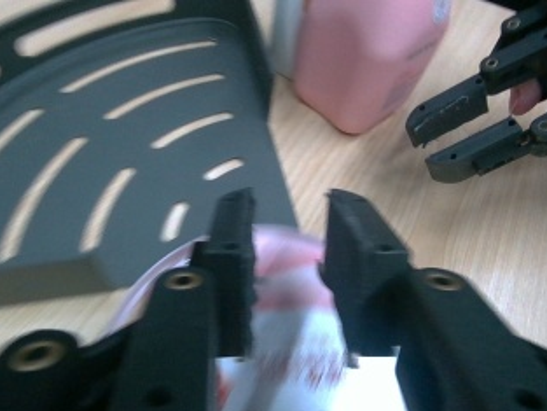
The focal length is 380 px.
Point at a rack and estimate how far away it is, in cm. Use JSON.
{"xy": [62, 175], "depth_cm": 22.0}
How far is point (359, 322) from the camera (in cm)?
7.9
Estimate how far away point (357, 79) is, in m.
0.22
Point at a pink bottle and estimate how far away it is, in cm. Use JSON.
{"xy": [364, 60], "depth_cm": 20.4}
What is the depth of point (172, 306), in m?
0.07
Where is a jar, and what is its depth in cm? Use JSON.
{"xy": [287, 350], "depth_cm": 11.0}
